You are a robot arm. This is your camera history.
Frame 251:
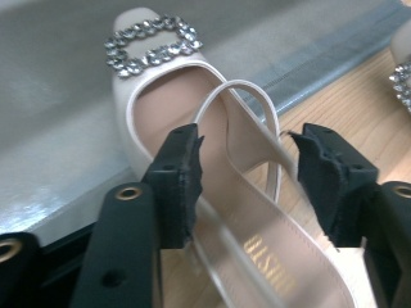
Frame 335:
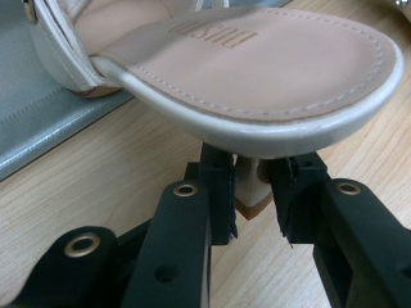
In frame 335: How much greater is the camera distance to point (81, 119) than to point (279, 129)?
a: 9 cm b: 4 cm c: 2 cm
a: 9 cm
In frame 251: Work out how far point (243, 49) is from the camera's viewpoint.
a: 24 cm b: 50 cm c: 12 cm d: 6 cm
a: 24 cm
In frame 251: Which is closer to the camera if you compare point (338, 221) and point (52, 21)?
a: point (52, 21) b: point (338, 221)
b: point (338, 221)
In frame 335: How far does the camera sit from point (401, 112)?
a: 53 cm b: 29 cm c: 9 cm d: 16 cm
d: 16 cm
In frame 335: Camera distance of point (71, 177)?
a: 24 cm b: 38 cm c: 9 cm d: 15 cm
d: 15 cm
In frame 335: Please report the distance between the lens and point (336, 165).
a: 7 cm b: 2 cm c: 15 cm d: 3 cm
c: 15 cm
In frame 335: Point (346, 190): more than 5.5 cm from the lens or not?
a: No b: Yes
b: Yes
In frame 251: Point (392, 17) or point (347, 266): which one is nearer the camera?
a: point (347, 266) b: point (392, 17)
a: point (347, 266)
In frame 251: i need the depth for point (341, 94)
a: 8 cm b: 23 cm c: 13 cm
b: 23 cm
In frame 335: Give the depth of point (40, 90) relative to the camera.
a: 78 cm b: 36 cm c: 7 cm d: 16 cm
d: 16 cm
